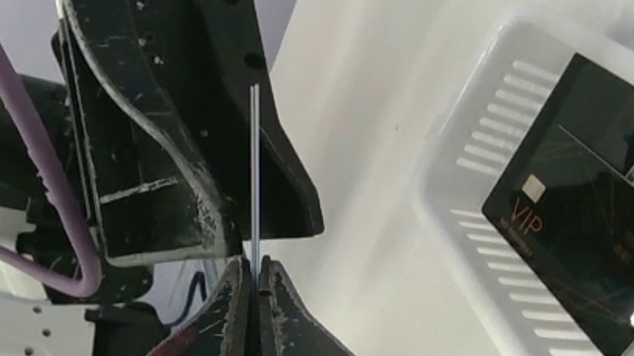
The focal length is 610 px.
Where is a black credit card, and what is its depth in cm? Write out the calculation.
Location: (613, 258)
Endpoints: (545, 283), (630, 185)
Apparent size = √((630 − 545)² + (283 − 185)²) = 130 px
True size ≈ 5.2 cm
Depth = focal length × true size ÷ apparent size = 610 × 5.2 ÷ 130 = 24.4 cm
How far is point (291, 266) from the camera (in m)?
0.518
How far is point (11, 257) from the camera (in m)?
0.335
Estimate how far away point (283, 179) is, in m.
0.170
